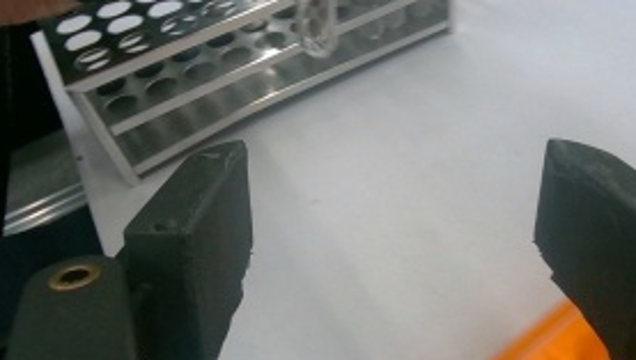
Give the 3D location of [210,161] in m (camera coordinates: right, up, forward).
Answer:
(-0.020, 0.004, 0.098)

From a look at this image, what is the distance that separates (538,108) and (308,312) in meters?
0.18

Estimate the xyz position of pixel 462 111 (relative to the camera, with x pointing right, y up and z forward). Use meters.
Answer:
(0.087, 0.041, 0.294)

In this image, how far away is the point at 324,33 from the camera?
0.30 metres

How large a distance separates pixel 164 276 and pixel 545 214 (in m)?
0.07

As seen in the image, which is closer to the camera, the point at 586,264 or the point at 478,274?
the point at 586,264

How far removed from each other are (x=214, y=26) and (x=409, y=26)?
0.460ft

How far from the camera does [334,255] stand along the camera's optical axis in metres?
0.24

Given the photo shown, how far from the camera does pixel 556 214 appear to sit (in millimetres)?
93

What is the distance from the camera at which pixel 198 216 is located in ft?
0.26

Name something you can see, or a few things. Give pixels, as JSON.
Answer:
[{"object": "metal rack", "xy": [253, 30]}]

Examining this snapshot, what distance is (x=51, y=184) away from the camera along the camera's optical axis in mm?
1317

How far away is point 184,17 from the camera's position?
0.28 metres

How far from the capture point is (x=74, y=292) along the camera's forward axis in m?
0.07

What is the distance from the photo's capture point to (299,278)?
23.5 centimetres

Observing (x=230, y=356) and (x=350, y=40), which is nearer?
(x=230, y=356)

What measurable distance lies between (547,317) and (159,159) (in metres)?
0.23

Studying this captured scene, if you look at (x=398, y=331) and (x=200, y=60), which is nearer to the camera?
(x=398, y=331)
